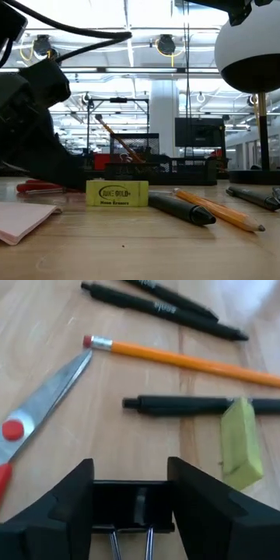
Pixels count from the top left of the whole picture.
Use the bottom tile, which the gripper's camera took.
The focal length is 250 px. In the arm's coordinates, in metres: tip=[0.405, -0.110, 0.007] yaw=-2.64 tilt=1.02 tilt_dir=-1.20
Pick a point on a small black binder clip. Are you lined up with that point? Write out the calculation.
Small black binder clip: at (131, 505)
Where the gripper would land if lowered vertically: (120, 479)
Gap right in the picture ≈ -0.001 m
Gap up in the picture ≈ -0.018 m
Picture right, in the arm's axes = (cos(yaw), sin(yaw)) = (cos(-2.64), sin(-2.64)) = (-0.877, -0.481)
Picture up, in the arm's axes = (-sin(yaw), cos(yaw)) = (0.481, -0.877)
Move = gap right · picture right + gap up · picture up = -0.001 · (-0.877, -0.481) + (-0.018) · (0.481, -0.877) = (-0.008, 0.016) m
Target = tip + move = (0.405, -0.110) + (-0.008, 0.016) = (0.397, -0.094) m
Distance to move = √((-0.008)² + 0.016²) = 0.018 m
Lined up (within 0.02 m)? 0.018 < 0.02, so yes
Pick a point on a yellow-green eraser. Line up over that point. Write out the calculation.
Yellow-green eraser: at (241, 439)
Where the gripper would land if lowered vertically: (120, 479)
Gap right in the picture ≈ 0.058 m
Gap up in the picture ≈ 0.019 m
Picture right, in the arm's axes = (cos(yaw), sin(yaw)) = (cos(-2.64), sin(-2.64)) = (-0.877, -0.481)
Picture up, in the arm's axes = (-sin(yaw), cos(yaw)) = (0.481, -0.877)
Move = gap right · picture right + gap up · picture up = 0.058 · (-0.877, -0.481) + 0.019 · (0.481, -0.877) = (-0.042, -0.045) m
Target = tip + move = (0.405, -0.110) + (-0.042, -0.045) = (0.363, -0.155) m
Distance to move = √((-0.042)² + (-0.045)²) = 0.062 m
Lined up already (within 0.02 m)? 0.062 ≥ 0.02, so no
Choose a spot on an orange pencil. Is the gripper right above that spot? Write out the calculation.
Orange pencil: at (205, 364)
Where the gripper would land if lowered vertically: (120, 479)
Gap right in the picture ≈ 0.061 m
Gap up in the picture ≈ 0.089 m
Picture right, in the arm's axes = (cos(yaw), sin(yaw)) = (cos(-2.64), sin(-2.64)) = (-0.877, -0.481)
Picture up, in the arm's axes = (-sin(yaw), cos(yaw)) = (0.481, -0.877)
Move = gap right · picture right + gap up · picture up = 0.061 · (-0.877, -0.481) + 0.089 · (0.481, -0.877) = (-0.011, -0.107) m
Target = tip + move = (0.405, -0.110) + (-0.011, -0.107) = (0.394, -0.217) m
Distance to move = √((-0.011)² + (-0.107)²) = 0.108 m
Lined up (within 0.02 m)? 0.108 ≥ 0.02, so no
